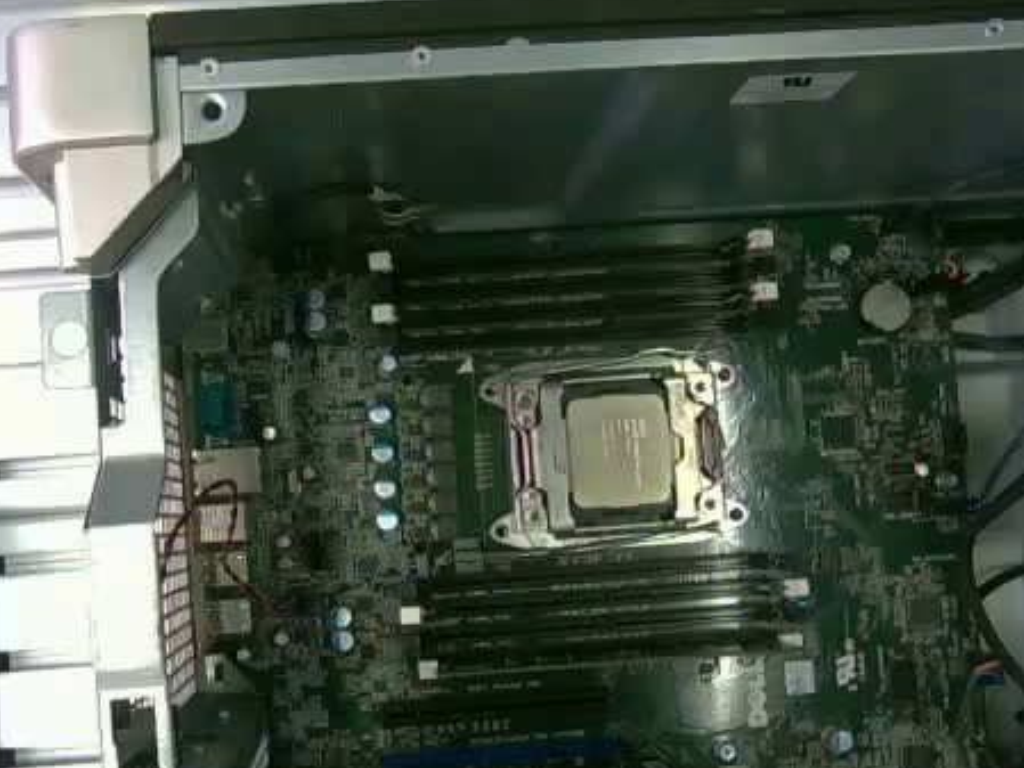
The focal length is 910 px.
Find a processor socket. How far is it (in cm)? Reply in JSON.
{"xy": [619, 440], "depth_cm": 35.3}
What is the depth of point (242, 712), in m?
0.332
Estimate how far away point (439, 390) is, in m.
0.355
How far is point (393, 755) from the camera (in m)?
0.353
